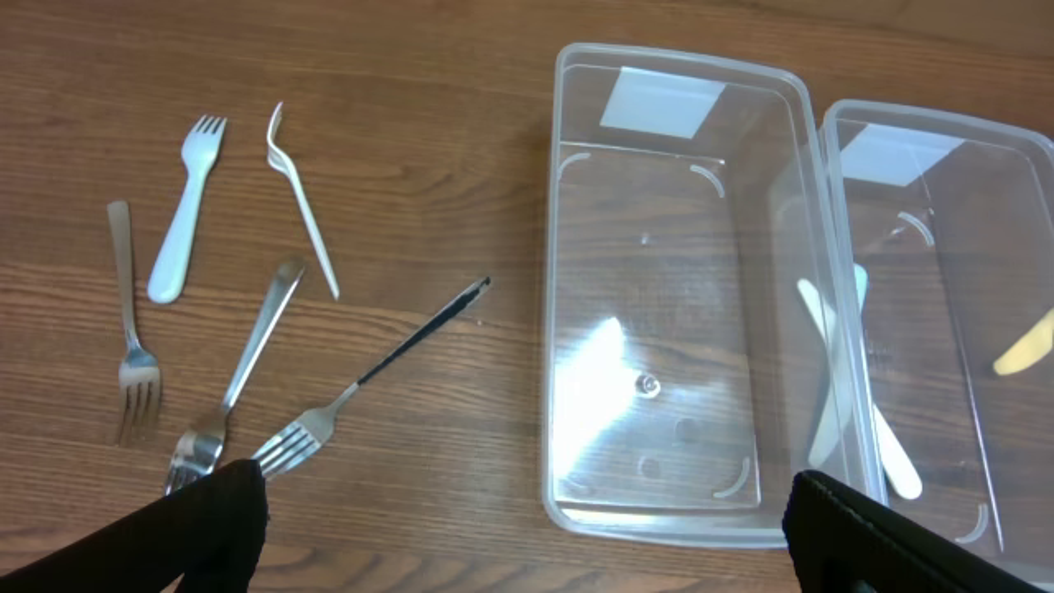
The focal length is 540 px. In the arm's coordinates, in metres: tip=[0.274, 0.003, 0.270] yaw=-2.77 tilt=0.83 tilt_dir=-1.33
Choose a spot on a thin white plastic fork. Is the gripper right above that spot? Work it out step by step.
Thin white plastic fork: at (280, 162)
Where the gripper would land: (467, 495)
Gap right in the picture ≈ -0.157 m
Gap up in the picture ≈ 0.241 m
Picture right, in the arm's axes = (cos(yaw), sin(yaw)) = (cos(-2.77), sin(-2.77)) = (-0.932, -0.363)
Picture up, in the arm's axes = (-sin(yaw), cos(yaw)) = (0.363, -0.932)
Move = gap right · picture right + gap up · picture up = -0.157 · (-0.932, -0.363) + 0.241 · (0.363, -0.932) = (0.234, -0.168) m
Goal = tip + move = (0.274, 0.003) + (0.234, -0.168) = (0.508, -0.165) m
Distance to move = √(0.234² + (-0.168)²) = 0.288 m
Lined up (within 0.02 m)? 0.288 ≥ 0.02, so no
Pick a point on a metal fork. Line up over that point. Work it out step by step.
Metal fork: at (200, 447)
Where the gripper would land: (467, 495)
Gap right in the picture ≈ -0.171 m
Gap up in the picture ≈ 0.027 m
Picture right, in the arm's axes = (cos(yaw), sin(yaw)) = (cos(-2.77), sin(-2.77)) = (-0.932, -0.363)
Picture up, in the arm's axes = (-sin(yaw), cos(yaw)) = (0.363, -0.932)
Move = gap right · picture right + gap up · picture up = -0.171 · (-0.932, -0.363) + 0.027 · (0.363, -0.932) = (0.169, 0.037) m
Goal = tip + move = (0.274, 0.003) + (0.169, 0.037) = (0.443, 0.040) m
Distance to move = √(0.169² + 0.037²) = 0.173 m
Lined up before moving (within 0.02 m)? 0.173 ≥ 0.02, so no
